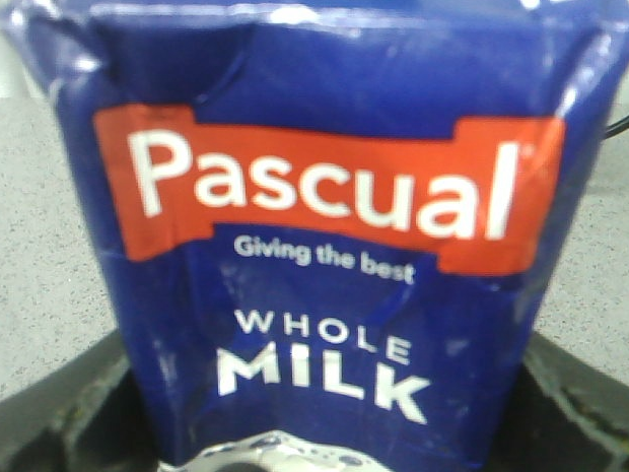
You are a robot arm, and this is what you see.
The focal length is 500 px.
Q1. What's the distance to the spot at pixel (x=572, y=267) from the camera position? Tell me briefly.
A1. Estimated at 31.7 cm.

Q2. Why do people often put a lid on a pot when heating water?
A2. A lid keeps heat in, so the water boils sooner.

Q3. How far from the milk seen at (x=324, y=246) is the spot at pixel (x=596, y=353)? Tell me briefly.
A3. It's about 25.4 cm.

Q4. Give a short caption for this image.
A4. Close-up of Pascual whole milk

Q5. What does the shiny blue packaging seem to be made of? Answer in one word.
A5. Plastic

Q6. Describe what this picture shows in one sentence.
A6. A blue Pascual whole milk package with a red brand banner is seen close up in front of a speckled grey surface.

